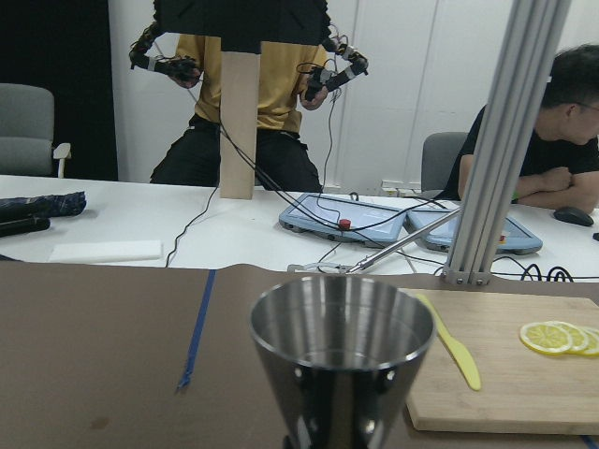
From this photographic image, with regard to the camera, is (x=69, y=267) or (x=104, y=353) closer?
(x=104, y=353)

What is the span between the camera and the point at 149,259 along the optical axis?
88.9 centimetres

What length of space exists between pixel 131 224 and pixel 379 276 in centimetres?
64.3

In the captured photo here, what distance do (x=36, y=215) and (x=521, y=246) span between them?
3.646 feet

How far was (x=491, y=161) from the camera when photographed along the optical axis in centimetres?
60.0

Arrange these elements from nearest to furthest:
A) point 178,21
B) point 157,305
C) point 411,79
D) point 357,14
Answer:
point 157,305 < point 178,21 < point 357,14 < point 411,79

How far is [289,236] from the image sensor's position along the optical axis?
3.442 feet

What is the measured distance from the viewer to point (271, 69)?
1.53 m

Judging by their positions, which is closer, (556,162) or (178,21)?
(178,21)

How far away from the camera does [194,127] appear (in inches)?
62.32

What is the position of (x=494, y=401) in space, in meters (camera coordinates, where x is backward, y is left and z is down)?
(-0.437, -0.196, 0.176)

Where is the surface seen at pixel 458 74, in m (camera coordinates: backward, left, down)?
(-2.434, -0.884, -0.855)

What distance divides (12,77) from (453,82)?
7.476ft

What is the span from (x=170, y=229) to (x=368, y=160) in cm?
176.8

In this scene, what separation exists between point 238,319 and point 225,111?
2.470 ft

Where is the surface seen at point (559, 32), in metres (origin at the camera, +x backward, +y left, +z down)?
(-0.541, -0.324, -0.244)

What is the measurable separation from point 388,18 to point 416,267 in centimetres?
179.2

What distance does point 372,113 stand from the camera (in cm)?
248.5

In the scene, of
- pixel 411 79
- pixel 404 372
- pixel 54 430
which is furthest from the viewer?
pixel 411 79

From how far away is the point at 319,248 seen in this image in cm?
100.1

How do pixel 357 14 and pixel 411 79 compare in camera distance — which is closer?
pixel 357 14

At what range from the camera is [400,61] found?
7.803 feet

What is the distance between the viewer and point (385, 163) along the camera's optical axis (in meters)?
2.62
